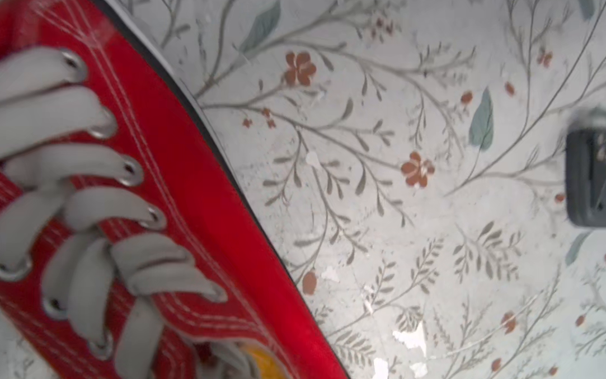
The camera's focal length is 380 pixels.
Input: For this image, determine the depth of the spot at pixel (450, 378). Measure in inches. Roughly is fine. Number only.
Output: 8
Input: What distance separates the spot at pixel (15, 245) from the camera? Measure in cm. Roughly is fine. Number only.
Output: 11
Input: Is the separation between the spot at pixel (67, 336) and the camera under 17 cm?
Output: yes
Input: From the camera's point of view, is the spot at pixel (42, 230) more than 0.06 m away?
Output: yes
